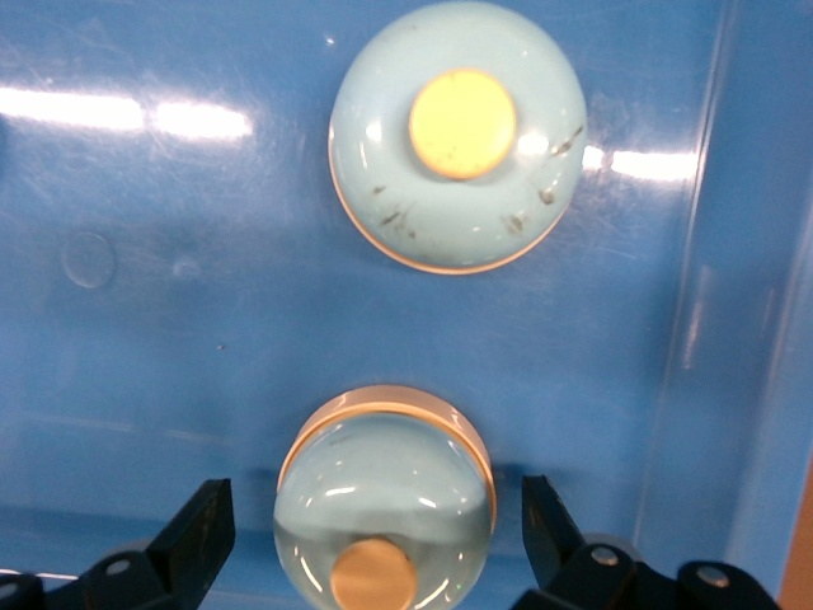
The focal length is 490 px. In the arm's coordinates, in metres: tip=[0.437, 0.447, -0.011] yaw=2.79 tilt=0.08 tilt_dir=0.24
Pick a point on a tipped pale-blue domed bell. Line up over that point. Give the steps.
Tipped pale-blue domed bell: at (381, 489)
Where the gripper would land: (377, 485)
Gap right in the image ≈ 0.007 m
Gap up in the image ≈ 0.024 m
Image right, in the arm's axes = (cos(yaw), sin(yaw)) = (cos(2.79), sin(2.79)) = (-0.939, 0.344)
Image up, in the arm's axes = (-sin(yaw), cos(yaw)) = (-0.344, -0.939)
Move = gap right × image right + gap up × image up = 0.007 × (-0.939, 0.344) + 0.024 × (-0.344, -0.939) = (-0.015, -0.020) m
Goal = tip + move = (0.437, 0.447) + (-0.015, -0.020) = (0.422, 0.427) m
Distance to move = √((-0.015)² + (-0.020)²) = 0.025 m
Lined up before the move (within 0.02 m)? 0.025 ≥ 0.02, so no
